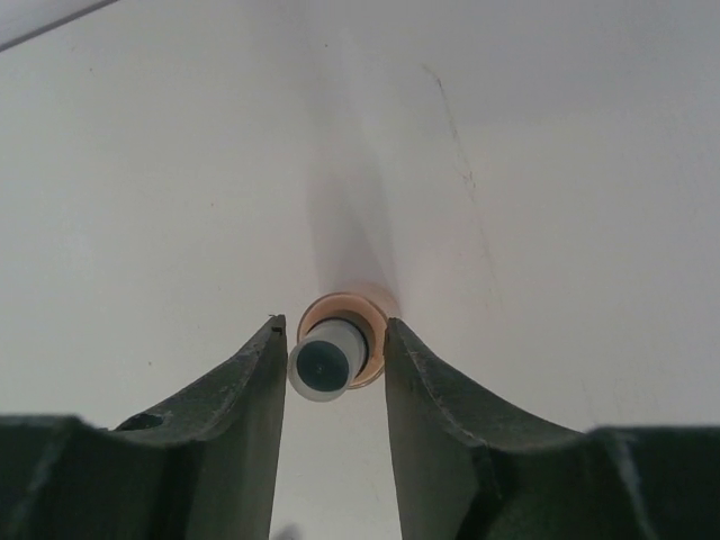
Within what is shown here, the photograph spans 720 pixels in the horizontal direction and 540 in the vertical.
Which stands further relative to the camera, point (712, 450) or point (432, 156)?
point (432, 156)

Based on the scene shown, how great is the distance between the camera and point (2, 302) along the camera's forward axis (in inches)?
10.01

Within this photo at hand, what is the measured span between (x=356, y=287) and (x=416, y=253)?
32 millimetres

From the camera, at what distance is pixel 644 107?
210 millimetres

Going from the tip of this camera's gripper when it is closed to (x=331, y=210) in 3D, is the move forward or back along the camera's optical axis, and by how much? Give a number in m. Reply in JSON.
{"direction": "forward", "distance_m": 0.080}

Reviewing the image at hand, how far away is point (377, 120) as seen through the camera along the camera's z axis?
22.5cm

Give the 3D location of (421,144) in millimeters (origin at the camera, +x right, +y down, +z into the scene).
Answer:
(28, -57, 223)

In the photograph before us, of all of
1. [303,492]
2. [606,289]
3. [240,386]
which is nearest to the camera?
[240,386]

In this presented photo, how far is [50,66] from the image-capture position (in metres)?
0.25

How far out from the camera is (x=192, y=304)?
9.43 inches

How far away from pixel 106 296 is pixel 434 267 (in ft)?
0.55

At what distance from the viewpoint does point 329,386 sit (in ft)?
0.46

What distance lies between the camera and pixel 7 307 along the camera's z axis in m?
0.25

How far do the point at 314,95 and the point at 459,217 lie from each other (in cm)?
8.9

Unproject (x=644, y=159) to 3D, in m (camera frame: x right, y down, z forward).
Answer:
(0.121, -0.047, 0.211)

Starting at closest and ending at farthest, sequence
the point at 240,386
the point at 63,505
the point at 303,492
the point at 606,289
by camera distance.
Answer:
the point at 63,505 → the point at 240,386 → the point at 606,289 → the point at 303,492

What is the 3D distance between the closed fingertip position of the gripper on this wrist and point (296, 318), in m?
0.09

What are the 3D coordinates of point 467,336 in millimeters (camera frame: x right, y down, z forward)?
(48, 30, 222)

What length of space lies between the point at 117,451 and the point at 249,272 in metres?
0.20

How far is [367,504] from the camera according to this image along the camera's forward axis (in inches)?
9.11

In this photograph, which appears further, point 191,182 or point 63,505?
point 191,182

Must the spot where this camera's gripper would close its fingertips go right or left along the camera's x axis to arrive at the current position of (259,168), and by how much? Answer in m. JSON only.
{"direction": "left", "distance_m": 0.041}

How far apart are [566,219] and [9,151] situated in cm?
28.4

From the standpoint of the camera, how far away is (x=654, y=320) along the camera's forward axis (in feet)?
0.69

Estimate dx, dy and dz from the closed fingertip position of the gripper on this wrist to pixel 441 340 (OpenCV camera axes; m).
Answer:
(0.045, 0.015, 0.075)

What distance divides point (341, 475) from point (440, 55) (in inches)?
7.93

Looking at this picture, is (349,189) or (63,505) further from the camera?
(349,189)
